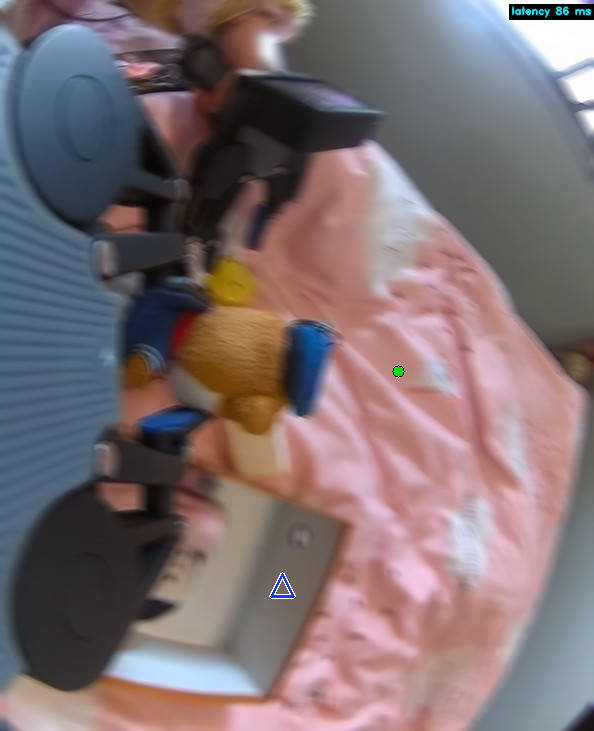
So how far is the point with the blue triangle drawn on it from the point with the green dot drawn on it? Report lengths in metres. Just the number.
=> 0.297
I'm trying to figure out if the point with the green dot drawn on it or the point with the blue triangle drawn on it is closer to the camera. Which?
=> point with the blue triangle drawn on it
